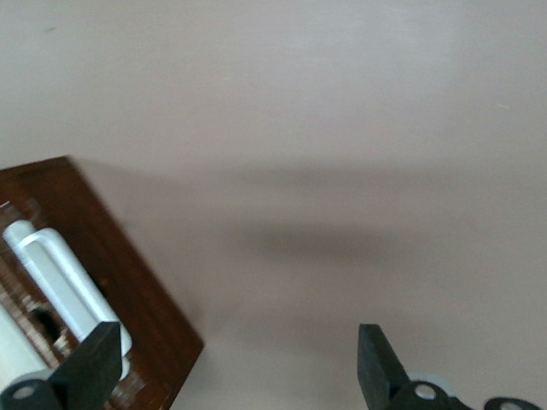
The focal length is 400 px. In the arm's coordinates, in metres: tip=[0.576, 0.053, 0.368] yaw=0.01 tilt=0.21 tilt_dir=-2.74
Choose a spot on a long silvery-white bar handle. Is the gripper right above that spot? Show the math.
Long silvery-white bar handle: pixel (47, 257)
Where the gripper would land: (311, 151)
Gap right in the picture ≈ -0.272 m
Gap up in the picture ≈ -0.094 m
Picture right, in the arm's axes = (cos(yaw), sin(yaw)) = (cos(0.01), sin(0.01)) = (1.000, 0.010)
Picture up, in the arm's axes = (-sin(yaw), cos(yaw)) = (-0.010, 1.000)
Move = gap right × picture right + gap up × picture up = -0.272 × (1.000, 0.010) + (-0.094) × (-0.010, 1.000) = (-0.271, -0.097) m
Target = tip + move = (0.576, 0.053) + (-0.271, -0.097) = (0.305, -0.044) m
Length of the move = √((-0.271)² + (-0.097)²) = 0.288 m
Lined up (within 0.02 m)? 0.288 ≥ 0.02, so no
